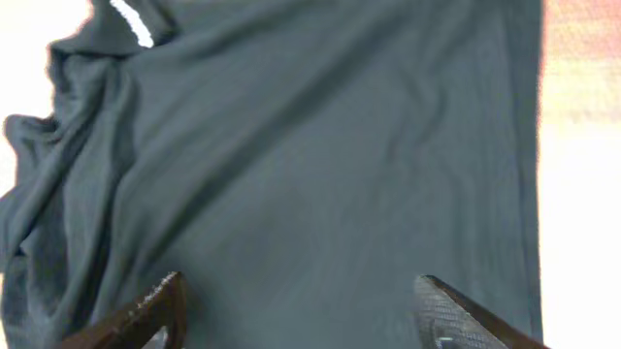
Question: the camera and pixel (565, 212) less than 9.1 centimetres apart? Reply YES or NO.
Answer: NO

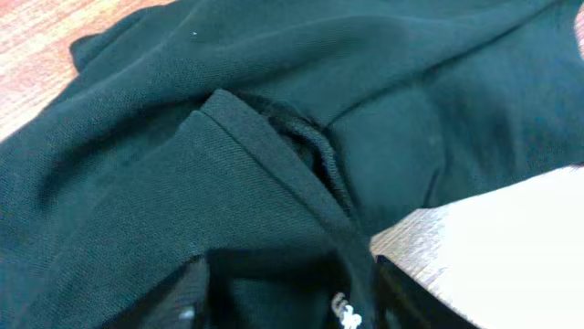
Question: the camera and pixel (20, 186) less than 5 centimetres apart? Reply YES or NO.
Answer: NO

